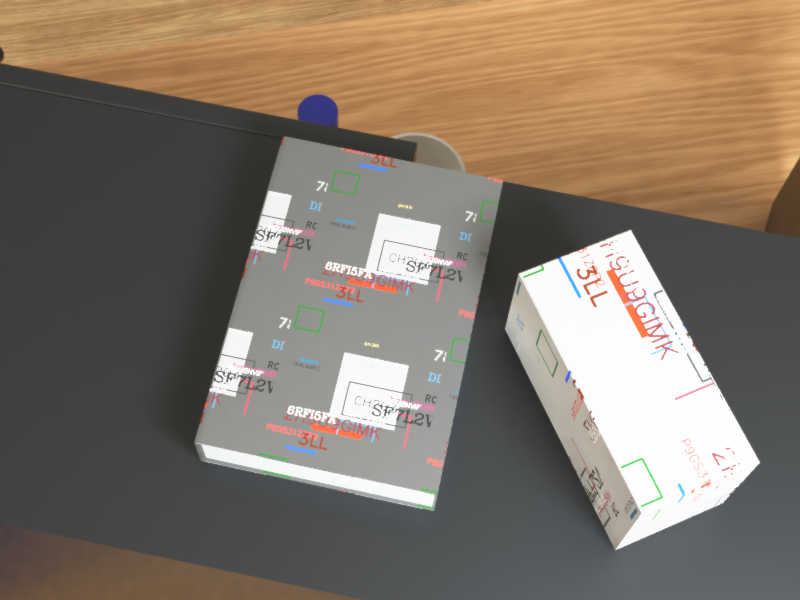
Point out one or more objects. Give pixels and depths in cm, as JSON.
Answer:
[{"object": "box", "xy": [626, 389], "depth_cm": 65.7}]

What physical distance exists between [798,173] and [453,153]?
0.29 metres

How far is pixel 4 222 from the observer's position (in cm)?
76.7

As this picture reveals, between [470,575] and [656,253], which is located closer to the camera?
[470,575]

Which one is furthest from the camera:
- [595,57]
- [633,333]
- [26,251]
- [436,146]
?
[595,57]

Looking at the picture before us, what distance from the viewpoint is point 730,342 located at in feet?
2.46

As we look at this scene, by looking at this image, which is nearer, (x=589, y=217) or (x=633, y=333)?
(x=633, y=333)

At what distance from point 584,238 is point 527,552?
18.3 cm

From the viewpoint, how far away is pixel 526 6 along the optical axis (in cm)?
132.8

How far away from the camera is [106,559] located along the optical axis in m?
0.73

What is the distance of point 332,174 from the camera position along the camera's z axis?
0.75m

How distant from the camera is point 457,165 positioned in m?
1.16

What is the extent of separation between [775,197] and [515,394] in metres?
0.61

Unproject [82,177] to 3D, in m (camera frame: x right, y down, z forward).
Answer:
(-0.181, -0.070, 0.779)

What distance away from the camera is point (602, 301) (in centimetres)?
67.5

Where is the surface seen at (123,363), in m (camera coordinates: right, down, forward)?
(-0.149, 0.034, 0.735)

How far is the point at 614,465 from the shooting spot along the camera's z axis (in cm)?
64.6

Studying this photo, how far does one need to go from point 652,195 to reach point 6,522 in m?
0.73
